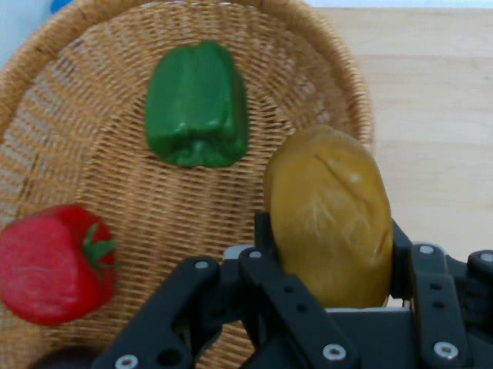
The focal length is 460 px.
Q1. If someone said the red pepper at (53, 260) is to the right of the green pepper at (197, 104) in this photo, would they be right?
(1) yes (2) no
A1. 2

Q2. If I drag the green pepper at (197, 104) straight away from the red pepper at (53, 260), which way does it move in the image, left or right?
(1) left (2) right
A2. 2

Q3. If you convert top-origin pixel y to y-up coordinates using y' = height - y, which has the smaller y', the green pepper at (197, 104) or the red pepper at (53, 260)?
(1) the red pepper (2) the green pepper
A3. 1

